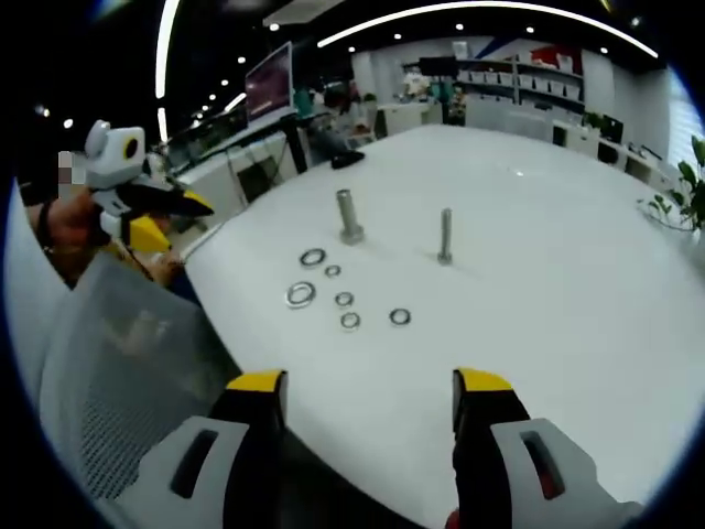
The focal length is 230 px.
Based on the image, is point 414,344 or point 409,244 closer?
point 414,344

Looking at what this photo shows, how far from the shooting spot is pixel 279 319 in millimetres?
222

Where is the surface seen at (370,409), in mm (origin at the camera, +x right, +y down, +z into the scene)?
(8, 97, 143)

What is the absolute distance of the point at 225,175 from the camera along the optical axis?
1695 mm

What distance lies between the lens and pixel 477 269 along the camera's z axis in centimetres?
22.2

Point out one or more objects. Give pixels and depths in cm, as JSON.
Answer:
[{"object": "large bolt", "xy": [349, 216], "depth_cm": 27.5}]

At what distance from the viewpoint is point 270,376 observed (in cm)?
8.9

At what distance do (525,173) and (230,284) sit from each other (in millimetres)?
610

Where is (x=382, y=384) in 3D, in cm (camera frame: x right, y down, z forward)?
(1.7, 8.3, 15.6)

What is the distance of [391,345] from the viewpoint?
17.9cm

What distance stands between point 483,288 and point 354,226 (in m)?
0.165

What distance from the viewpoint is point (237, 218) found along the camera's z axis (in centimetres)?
45.4

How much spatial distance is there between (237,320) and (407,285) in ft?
0.610

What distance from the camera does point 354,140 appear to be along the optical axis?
1.911m

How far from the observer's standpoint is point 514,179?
1.247 ft

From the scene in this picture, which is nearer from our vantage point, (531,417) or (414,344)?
(531,417)

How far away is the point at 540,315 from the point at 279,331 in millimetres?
246

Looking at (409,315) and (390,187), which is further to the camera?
(390,187)
